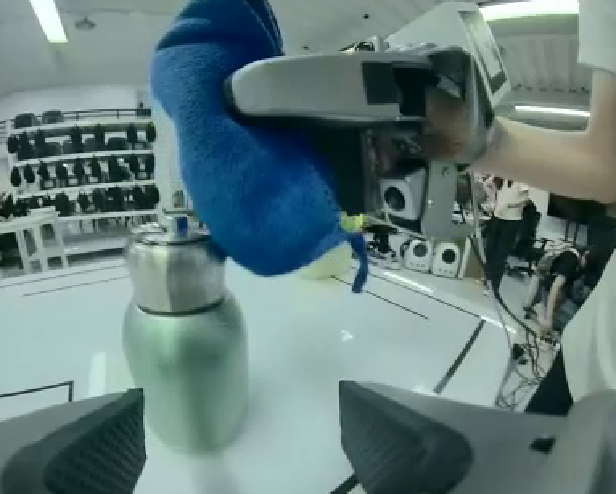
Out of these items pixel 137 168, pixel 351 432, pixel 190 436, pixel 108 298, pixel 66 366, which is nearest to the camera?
pixel 351 432

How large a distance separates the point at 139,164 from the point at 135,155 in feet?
0.477

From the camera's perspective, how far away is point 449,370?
0.227m

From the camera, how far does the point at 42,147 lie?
1.721 metres

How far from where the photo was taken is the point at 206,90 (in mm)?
108

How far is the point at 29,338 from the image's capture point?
5.80 inches

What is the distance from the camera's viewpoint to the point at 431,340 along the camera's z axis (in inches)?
11.05

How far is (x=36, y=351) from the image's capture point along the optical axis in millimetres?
137

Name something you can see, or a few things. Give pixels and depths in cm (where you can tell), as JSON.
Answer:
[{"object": "bottle", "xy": [184, 341]}, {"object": "cloth", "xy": [240, 163], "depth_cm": 12.1}]

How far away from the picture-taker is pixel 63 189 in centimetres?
204.5

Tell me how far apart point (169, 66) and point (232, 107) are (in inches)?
1.74

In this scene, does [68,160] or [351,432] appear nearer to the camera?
[351,432]

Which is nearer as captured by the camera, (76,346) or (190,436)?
(190,436)

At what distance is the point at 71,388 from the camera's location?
121 millimetres

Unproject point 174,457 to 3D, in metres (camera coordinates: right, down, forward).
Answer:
(-0.078, 0.138, 0.107)

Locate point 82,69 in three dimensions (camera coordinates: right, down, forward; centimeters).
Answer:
(-287.4, -260.8, 201.1)

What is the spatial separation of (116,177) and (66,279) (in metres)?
3.235

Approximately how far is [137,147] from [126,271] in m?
3.290
